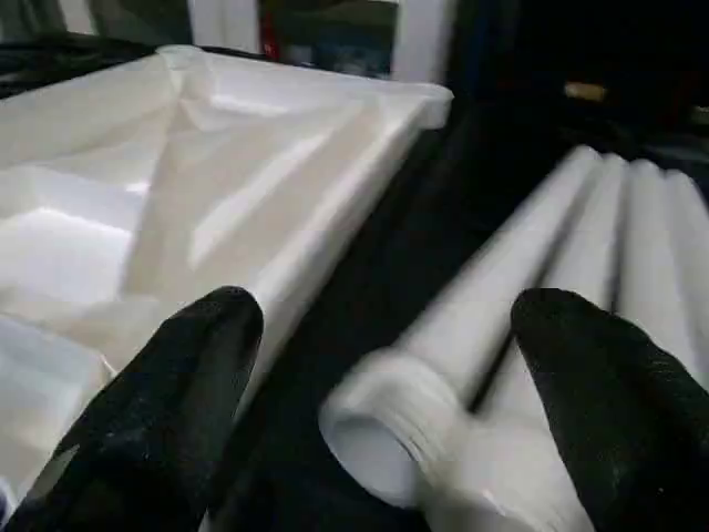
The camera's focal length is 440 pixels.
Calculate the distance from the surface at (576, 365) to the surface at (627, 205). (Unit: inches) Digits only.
13.4
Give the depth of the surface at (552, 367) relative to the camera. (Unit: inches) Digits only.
3.2
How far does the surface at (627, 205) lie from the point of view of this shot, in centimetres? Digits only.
35.3
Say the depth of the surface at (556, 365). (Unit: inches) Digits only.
3.2
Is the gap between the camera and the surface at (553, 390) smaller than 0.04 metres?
no
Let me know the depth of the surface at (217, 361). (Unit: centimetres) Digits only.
7.5
